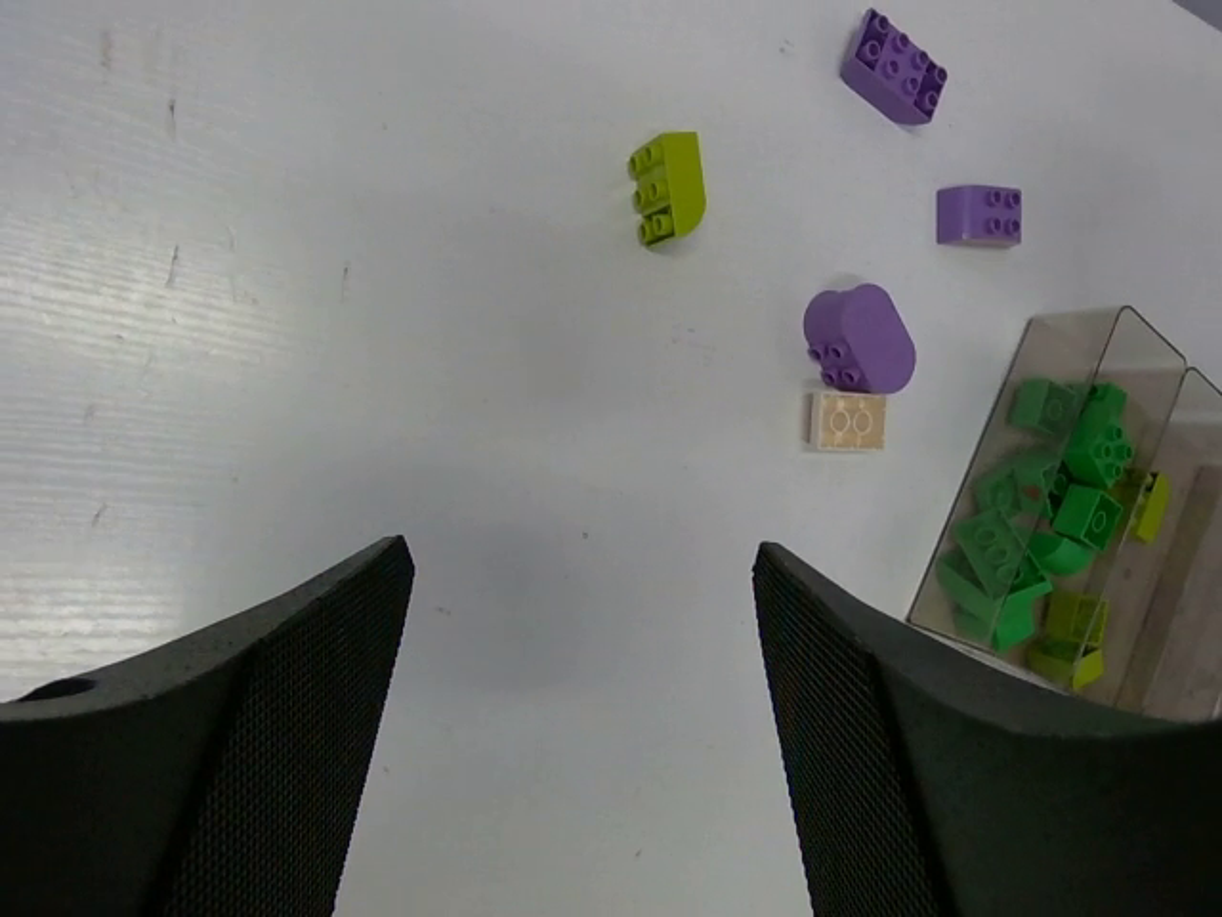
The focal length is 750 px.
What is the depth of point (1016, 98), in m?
0.466
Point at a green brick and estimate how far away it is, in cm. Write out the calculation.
Pixel: (1089, 516)
Edge pixels: (1078, 540), (1100, 491)
Apparent span = √((1100 - 1078)² + (540 - 491)²) = 54 px
Actual span ≈ 3.2 cm
Distance = focal length × actual span / apparent span = 750 × 3.2 / 54 = 44.4 cm
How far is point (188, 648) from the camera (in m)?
0.090
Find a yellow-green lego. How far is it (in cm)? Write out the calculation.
Pixel: (669, 199)
Edge pixels: (660, 135), (674, 236)
Apparent span = √((674 - 660)² + (236 - 135)²) = 102 px
Actual span ≈ 4.5 cm
Distance = focal length × actual span / apparent span = 750 × 4.5 / 102 = 33.1 cm
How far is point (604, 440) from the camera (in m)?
0.370
